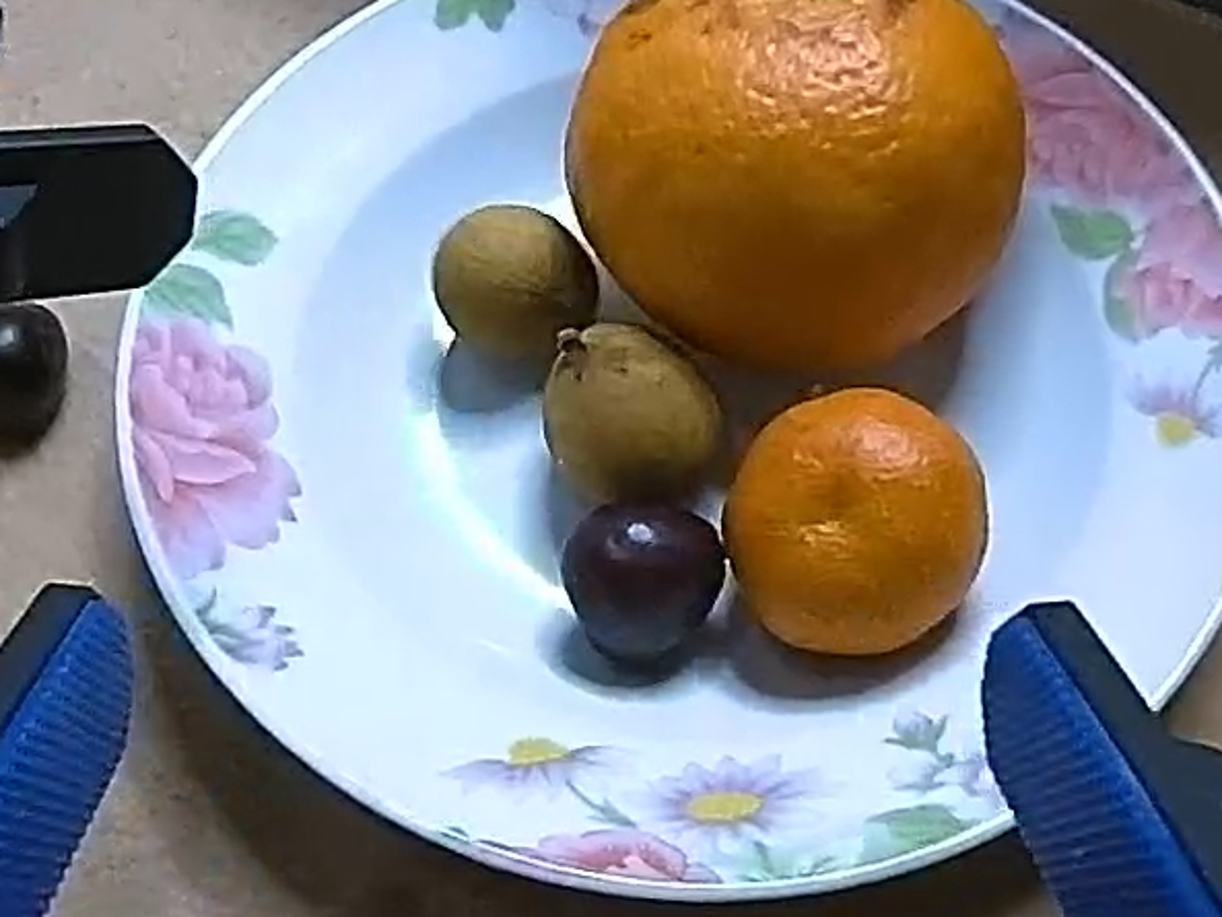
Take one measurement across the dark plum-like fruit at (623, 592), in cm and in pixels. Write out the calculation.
Real size ≈ 2.2 cm
Edge pixels: (565, 592), (722, 592)
Size in the image = 722 - 565 = 157 px
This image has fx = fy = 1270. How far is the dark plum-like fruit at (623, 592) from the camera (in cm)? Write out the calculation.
Distance from the camera = focal length · real size / size in the image = 1270 · 2.2 / 157 = 17.8 cm
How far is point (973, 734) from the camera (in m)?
0.149
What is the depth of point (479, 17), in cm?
23.8
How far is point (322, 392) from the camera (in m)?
0.202
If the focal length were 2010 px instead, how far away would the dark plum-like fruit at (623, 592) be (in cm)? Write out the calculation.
Distance from the camera = focal length · real size / size in the image = 2010 · 2.2 / 157 = 28.2 cm
